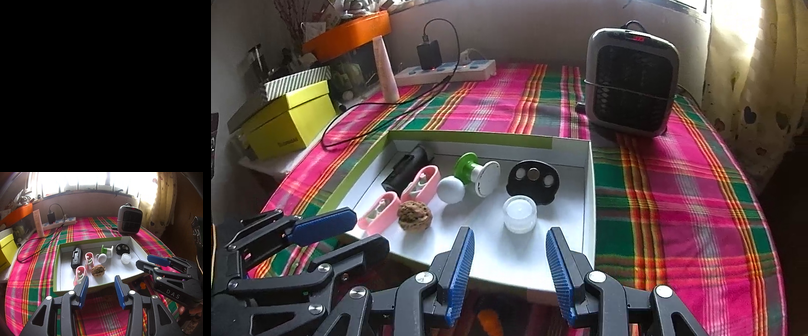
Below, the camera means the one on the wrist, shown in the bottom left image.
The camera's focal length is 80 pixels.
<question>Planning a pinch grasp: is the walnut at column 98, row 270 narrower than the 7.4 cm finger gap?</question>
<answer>yep</answer>
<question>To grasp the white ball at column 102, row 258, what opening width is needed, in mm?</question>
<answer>24</answer>
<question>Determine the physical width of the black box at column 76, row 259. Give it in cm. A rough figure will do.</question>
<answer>3</answer>
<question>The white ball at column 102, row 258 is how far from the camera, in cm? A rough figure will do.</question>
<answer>20</answer>
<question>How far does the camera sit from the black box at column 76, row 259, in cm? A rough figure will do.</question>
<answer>19</answer>
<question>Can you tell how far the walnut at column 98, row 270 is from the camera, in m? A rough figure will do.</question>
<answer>0.16</answer>
